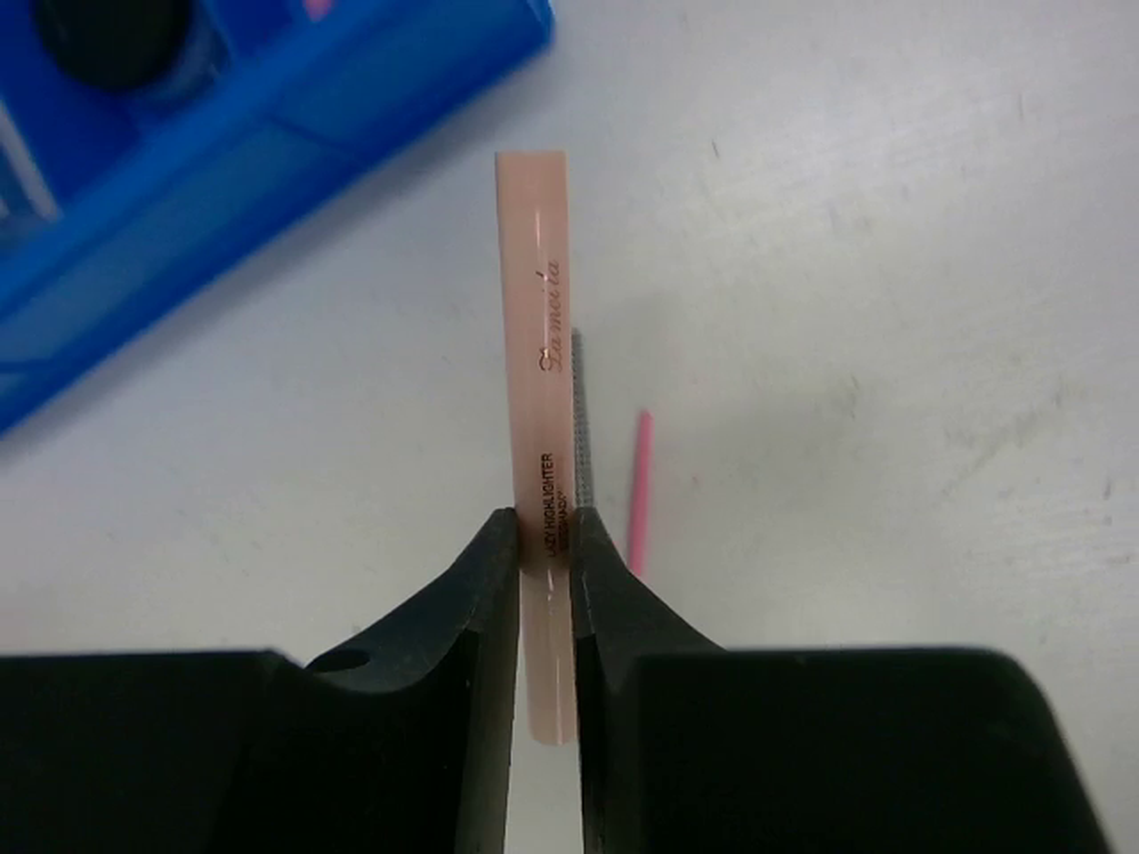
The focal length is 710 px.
### I'm curious how wide the pale pink highlighter stick at (541, 321) is. Measure in centimetres.
1.2 cm.

### Is the tray at (267, 161) nearer the camera than the pale pink highlighter stick at (541, 321), or is it the reverse?
The pale pink highlighter stick.

### Please compute the straight-line distance between the pale pink highlighter stick at (541, 321) and the tray at (267, 161). Measure in centimetres.
14.7 cm.

